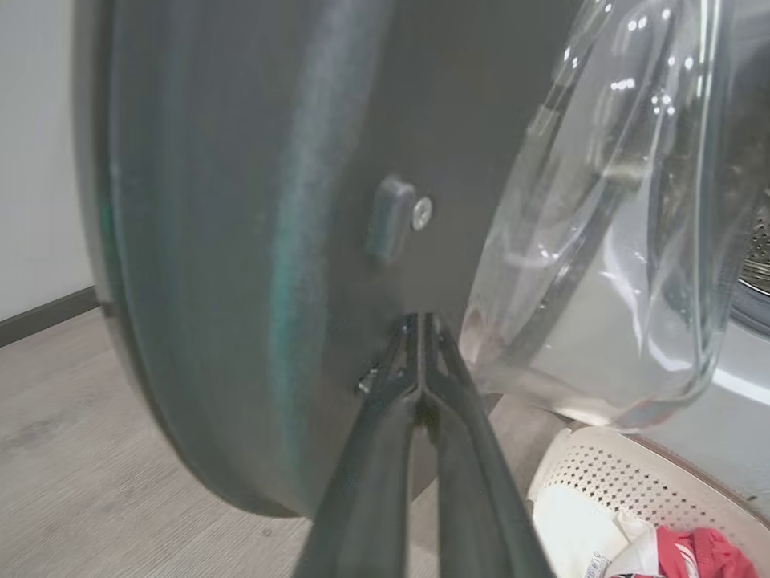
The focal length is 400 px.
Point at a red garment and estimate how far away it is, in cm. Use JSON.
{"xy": [697, 552], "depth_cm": 47.0}
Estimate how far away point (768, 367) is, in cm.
45.9
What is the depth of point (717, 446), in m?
0.525
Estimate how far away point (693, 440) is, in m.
0.544
